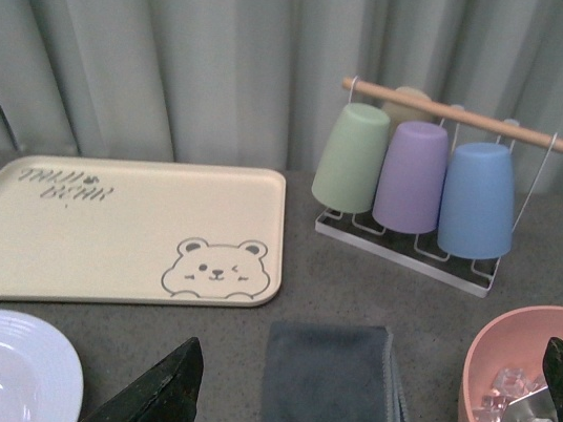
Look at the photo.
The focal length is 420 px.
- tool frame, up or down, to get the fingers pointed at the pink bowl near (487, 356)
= down
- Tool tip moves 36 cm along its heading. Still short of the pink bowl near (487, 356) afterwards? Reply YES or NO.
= NO
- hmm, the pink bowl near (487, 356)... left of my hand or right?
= right
